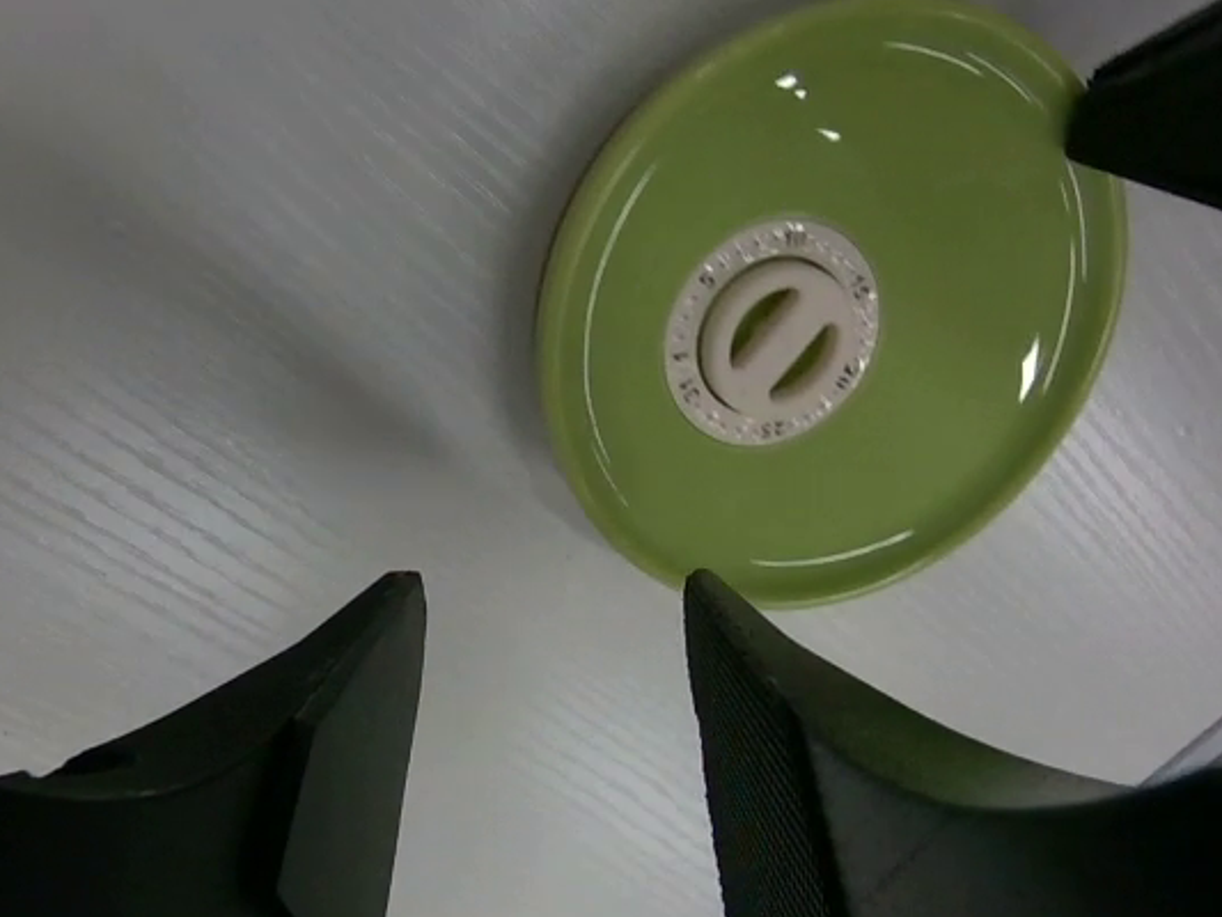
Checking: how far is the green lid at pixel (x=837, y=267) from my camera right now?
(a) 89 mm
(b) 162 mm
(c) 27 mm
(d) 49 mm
b

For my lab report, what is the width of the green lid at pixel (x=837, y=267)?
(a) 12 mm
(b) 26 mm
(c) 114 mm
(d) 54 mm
c

